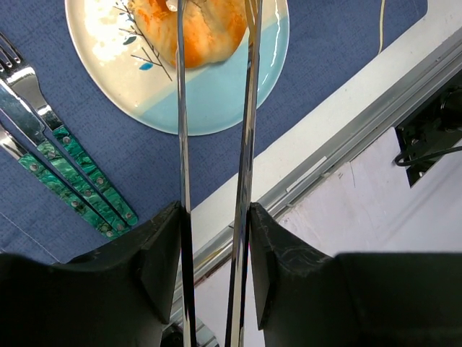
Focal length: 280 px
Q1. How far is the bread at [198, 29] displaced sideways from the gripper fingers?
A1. 1.8 centimeters left

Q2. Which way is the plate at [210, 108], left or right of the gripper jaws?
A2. left

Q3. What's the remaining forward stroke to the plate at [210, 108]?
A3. 15.8 centimeters

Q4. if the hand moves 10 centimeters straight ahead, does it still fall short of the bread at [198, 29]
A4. yes

